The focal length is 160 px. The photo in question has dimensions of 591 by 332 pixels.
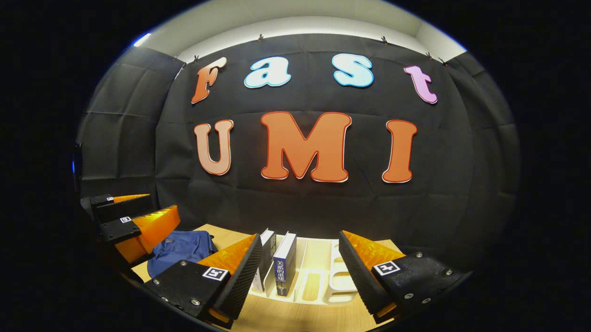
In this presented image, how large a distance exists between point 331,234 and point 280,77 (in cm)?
87.6

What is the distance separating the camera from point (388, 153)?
54.3cm

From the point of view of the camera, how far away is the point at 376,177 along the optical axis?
57.0 cm

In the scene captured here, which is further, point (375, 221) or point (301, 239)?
point (375, 221)

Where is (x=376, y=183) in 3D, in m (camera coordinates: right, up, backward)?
(0.341, -0.084, -0.575)

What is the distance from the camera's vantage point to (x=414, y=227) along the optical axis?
0.576 m

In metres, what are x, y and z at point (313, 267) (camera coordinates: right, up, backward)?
(0.071, -0.434, -0.454)

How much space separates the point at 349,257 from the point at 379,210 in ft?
2.033

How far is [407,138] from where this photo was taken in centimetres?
51.7

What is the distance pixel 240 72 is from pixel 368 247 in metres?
0.853

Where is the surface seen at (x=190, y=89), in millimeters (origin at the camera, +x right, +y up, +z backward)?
(-633, 529, -640)

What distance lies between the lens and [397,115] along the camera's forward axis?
1.675 ft

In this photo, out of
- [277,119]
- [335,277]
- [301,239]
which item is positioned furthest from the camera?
[277,119]

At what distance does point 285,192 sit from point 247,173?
0.200 m

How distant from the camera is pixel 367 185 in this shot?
1.915 feet

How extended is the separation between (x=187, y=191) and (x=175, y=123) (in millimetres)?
481

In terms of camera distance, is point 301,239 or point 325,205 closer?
point 301,239

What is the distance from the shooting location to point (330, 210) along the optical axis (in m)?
0.637

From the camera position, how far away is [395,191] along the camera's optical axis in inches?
22.32

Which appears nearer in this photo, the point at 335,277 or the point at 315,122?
the point at 335,277

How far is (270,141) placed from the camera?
607mm

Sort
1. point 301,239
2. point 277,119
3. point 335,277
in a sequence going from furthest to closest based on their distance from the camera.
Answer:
point 277,119, point 301,239, point 335,277

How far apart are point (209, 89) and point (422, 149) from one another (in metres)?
1.118
